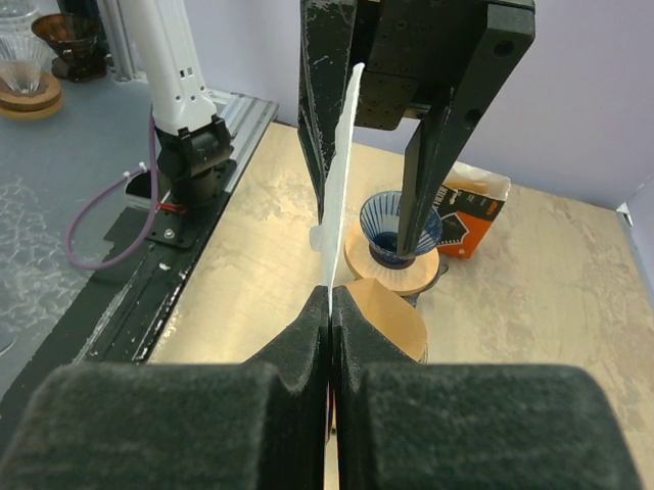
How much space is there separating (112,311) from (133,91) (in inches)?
18.95

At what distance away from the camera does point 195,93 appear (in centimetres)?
47.1

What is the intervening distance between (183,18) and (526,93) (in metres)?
0.564

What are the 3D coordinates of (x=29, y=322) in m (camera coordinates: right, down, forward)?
(-0.356, 0.084, 0.463)

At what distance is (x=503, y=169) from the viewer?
813 millimetres

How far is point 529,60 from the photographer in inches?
25.61

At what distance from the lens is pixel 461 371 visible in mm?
34

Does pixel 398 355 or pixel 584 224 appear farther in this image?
pixel 584 224

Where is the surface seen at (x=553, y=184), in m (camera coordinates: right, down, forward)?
(0.449, -0.135, 0.815)

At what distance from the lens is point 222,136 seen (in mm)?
525

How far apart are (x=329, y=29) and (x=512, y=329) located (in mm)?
529

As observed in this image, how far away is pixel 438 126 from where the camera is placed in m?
0.189

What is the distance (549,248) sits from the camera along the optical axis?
2.258 feet

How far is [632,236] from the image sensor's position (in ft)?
2.472

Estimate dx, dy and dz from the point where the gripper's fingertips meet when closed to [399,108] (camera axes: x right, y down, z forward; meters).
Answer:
(0.037, -0.094, 0.072)

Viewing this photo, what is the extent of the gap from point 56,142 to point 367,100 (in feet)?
2.112

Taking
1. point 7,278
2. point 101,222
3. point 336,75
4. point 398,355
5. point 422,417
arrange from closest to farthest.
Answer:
point 422,417
point 398,355
point 336,75
point 7,278
point 101,222

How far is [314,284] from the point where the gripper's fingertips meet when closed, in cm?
41.8

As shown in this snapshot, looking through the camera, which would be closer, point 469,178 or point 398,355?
point 398,355

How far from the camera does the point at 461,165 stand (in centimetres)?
57.6

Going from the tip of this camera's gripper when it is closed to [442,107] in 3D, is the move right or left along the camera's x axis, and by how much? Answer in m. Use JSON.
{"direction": "right", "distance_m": 0.053}

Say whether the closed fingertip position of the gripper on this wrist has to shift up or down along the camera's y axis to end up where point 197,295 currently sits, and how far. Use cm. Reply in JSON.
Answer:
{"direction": "down", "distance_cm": 4.4}

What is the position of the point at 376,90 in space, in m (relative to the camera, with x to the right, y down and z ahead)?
(0.022, -0.083, 0.208)

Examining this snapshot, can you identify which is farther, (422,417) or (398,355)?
(398,355)

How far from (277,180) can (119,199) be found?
0.808 ft

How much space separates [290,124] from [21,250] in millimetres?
525

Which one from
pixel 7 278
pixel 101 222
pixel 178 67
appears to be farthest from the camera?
pixel 101 222
